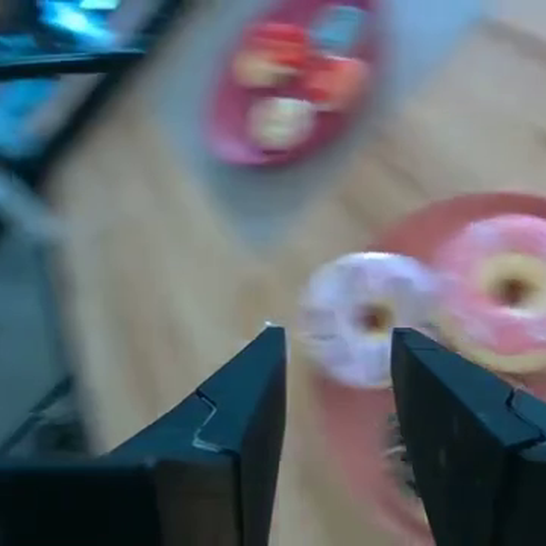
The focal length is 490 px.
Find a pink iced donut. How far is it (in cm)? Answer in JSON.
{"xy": [517, 264], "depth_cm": 25.4}
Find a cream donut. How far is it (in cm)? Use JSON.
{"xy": [372, 290], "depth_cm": 28.9}
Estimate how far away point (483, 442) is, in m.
0.066
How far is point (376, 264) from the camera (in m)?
0.292
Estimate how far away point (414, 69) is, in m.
0.383
